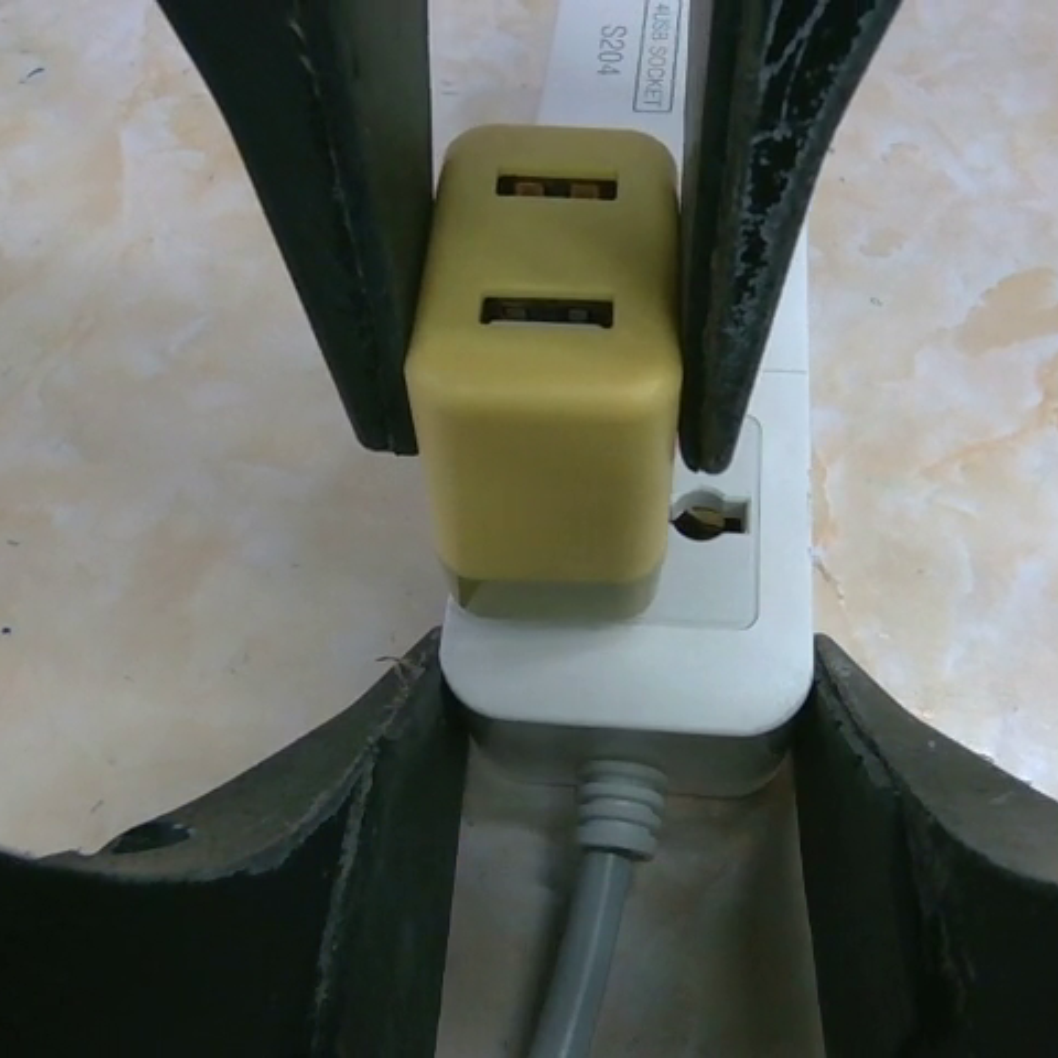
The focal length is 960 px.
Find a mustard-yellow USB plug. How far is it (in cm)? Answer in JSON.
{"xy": [547, 329], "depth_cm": 8.6}
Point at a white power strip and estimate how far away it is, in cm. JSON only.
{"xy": [671, 688], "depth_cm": 11.9}
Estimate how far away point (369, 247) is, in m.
0.077
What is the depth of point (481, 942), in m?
0.135
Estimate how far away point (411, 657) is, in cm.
13.0
